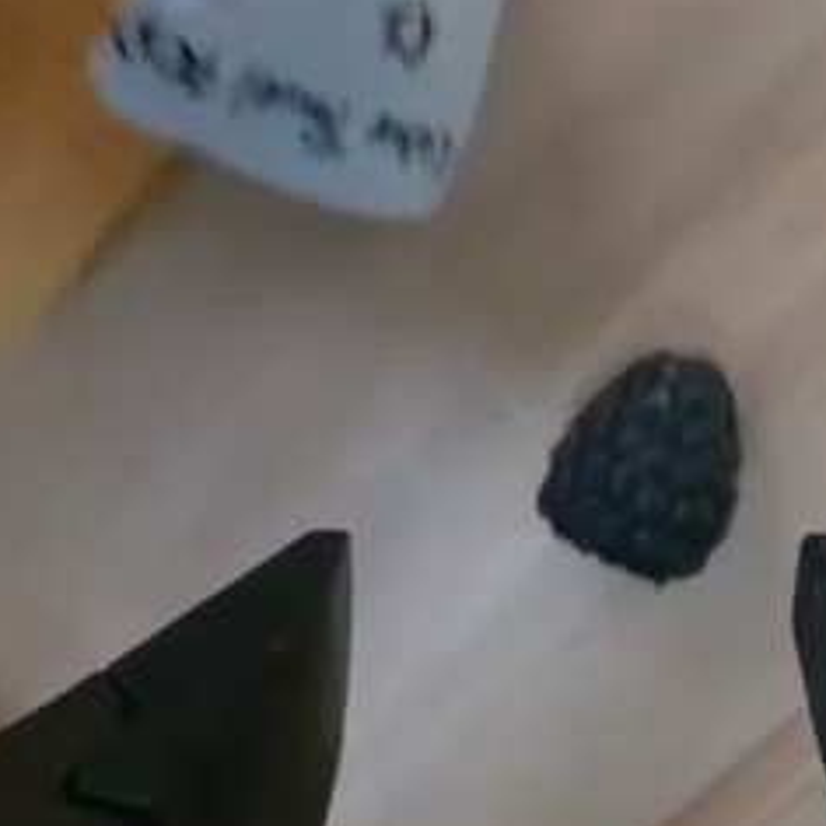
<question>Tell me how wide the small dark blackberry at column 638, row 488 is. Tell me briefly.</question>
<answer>0.8 inches</answer>
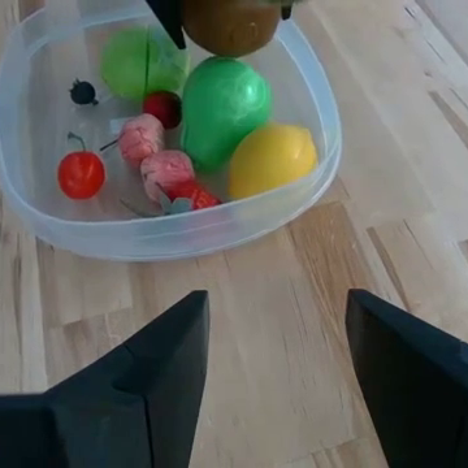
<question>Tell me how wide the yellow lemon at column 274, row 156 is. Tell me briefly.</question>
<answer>1.8 inches</answer>
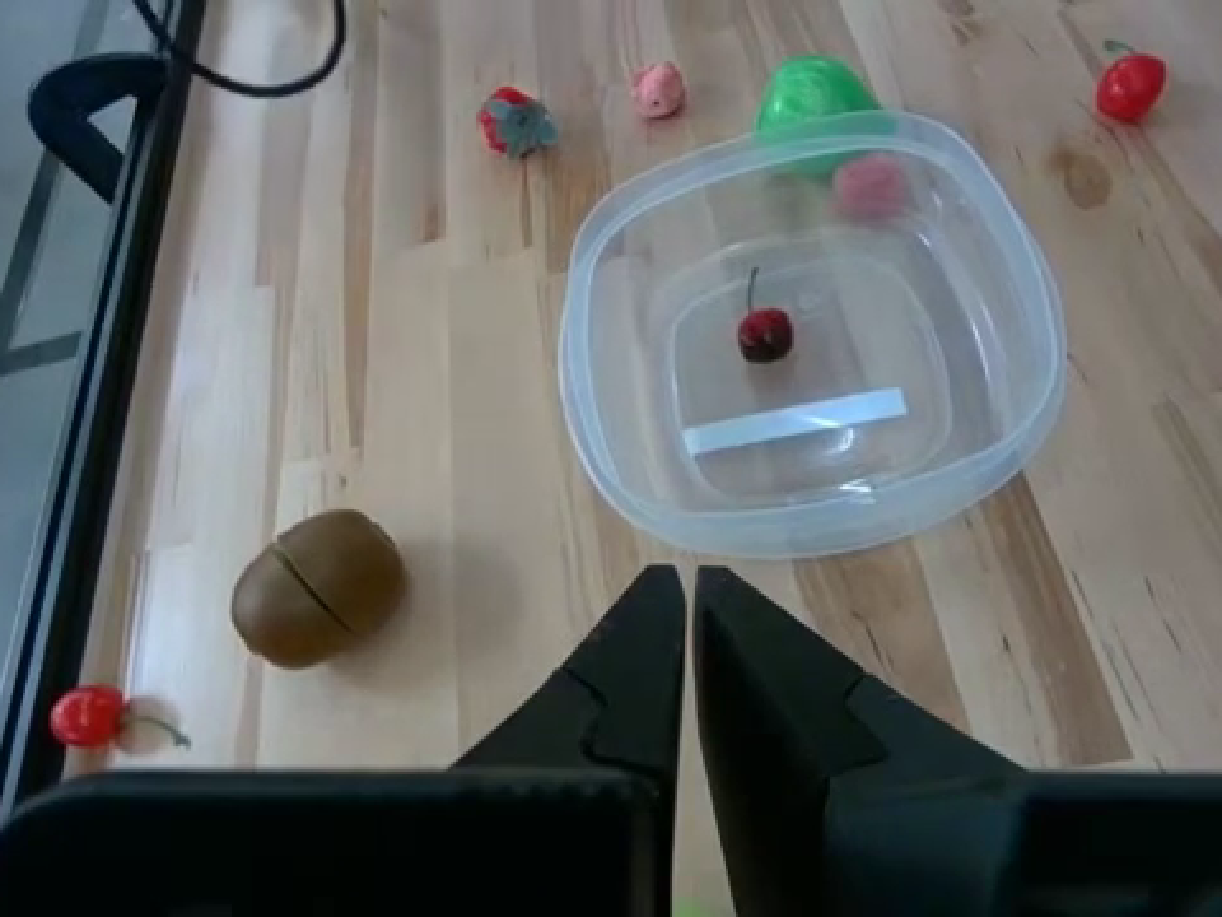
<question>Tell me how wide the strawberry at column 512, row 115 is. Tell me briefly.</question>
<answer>1.4 inches</answer>
